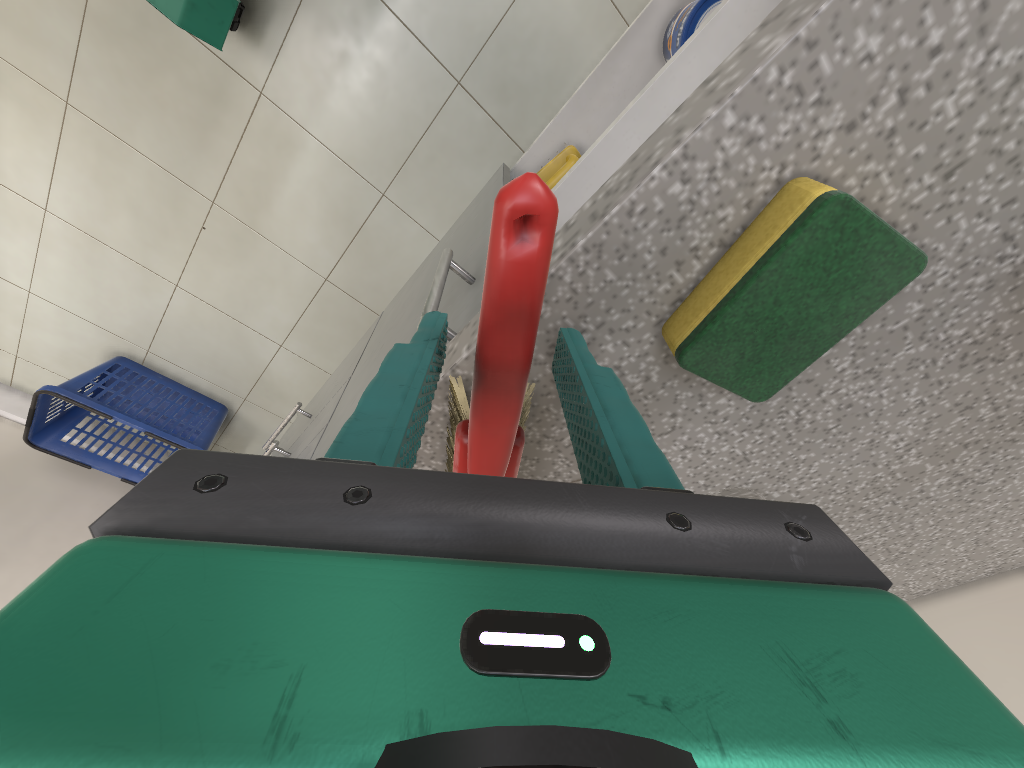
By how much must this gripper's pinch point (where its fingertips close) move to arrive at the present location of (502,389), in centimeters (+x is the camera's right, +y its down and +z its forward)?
(0.1, 2.4, -4.2)

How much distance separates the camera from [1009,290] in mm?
218

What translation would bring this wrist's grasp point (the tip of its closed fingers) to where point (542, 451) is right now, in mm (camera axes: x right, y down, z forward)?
(28, 71, 88)

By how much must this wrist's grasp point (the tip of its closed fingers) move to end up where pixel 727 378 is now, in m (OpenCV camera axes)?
(0.119, 0.019, 0.006)

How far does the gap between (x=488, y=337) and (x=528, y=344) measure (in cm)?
1.5

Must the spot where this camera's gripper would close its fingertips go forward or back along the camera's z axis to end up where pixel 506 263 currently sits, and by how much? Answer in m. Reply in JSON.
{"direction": "back", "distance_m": 0.079}

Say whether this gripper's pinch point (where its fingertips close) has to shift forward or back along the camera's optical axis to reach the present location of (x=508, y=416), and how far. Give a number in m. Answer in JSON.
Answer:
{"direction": "back", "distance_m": 0.031}

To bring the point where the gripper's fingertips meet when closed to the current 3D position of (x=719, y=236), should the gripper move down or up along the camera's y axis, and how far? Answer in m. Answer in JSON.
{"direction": "up", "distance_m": 0.051}

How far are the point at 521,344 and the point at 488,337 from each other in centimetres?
1.2

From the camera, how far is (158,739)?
0.127 feet

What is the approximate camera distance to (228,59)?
0.830 m

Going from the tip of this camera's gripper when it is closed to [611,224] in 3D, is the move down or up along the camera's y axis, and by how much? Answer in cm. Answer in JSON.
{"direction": "up", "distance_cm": 5.5}

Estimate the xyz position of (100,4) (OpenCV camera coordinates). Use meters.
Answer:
(-0.790, -0.728, 0.777)

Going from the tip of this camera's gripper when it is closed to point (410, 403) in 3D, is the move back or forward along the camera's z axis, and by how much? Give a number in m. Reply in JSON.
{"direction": "back", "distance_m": 0.087}

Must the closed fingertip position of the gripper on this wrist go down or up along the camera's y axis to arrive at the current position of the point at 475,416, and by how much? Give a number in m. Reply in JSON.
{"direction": "down", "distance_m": 0.036}

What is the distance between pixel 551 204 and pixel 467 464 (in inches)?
5.26

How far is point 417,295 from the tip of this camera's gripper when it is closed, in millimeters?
555

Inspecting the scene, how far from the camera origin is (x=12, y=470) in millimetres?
1257

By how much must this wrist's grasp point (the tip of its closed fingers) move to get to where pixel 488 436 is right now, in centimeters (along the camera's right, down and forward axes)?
(-0.5, 4.5, -2.3)

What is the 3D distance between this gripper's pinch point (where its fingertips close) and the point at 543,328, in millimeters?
34
